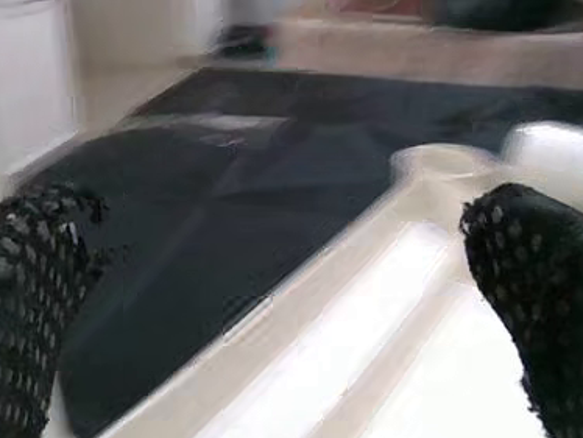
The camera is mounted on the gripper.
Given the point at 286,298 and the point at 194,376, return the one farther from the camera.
The point at 286,298.

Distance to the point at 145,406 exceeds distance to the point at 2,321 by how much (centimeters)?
16.9 centimeters.

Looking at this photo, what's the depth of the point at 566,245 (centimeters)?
8.1 centimeters.

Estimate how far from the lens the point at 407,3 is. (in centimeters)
91.8 centimeters.

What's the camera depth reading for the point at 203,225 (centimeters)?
40.9 centimeters.

